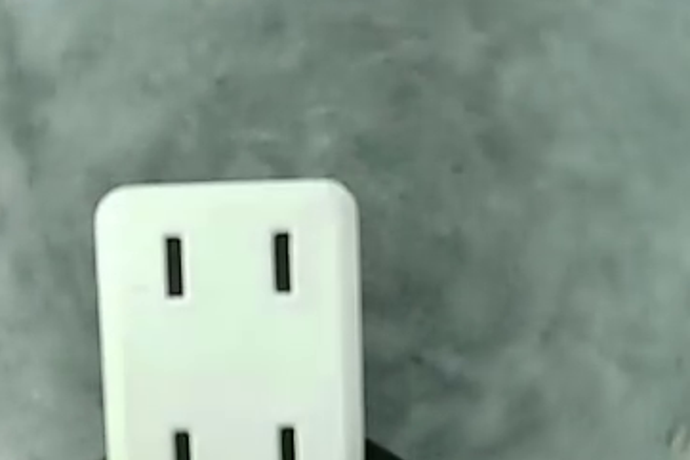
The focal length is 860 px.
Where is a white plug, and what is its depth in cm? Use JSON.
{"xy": [227, 277], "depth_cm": 9.8}
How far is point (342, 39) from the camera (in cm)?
10.9
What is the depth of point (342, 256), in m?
0.097
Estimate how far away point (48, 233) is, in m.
0.110
